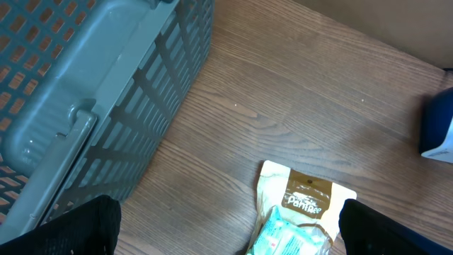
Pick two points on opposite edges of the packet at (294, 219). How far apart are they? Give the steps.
True span ≈ 12.7 cm
Endpoints: (257, 207), (337, 234)
Span in pixels = √((337 - 257)² + (234 - 207)²) = 84 px
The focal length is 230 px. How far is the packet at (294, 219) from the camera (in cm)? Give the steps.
Depth = focal length · true span / span in pixels = 230 · 12.7 / 84 = 34.8 cm
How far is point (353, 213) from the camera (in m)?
0.086
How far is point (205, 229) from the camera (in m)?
0.382
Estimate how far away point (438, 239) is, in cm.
38.1
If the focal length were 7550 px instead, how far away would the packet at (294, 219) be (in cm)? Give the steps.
Depth = focal length · true span / span in pixels = 7550 · 12.7 / 84 = 1141.5 cm
